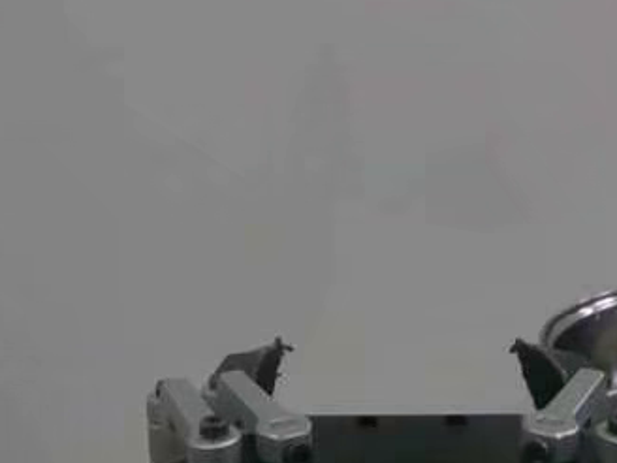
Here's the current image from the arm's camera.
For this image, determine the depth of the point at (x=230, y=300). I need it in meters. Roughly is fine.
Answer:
0.68 m
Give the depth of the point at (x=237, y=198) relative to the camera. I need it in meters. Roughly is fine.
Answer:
0.67 m
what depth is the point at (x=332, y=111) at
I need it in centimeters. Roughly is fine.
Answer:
65 cm
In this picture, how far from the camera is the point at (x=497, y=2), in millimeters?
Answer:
634 mm
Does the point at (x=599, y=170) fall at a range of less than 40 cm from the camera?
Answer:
No
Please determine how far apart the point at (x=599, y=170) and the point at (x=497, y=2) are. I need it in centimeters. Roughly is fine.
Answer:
22 cm
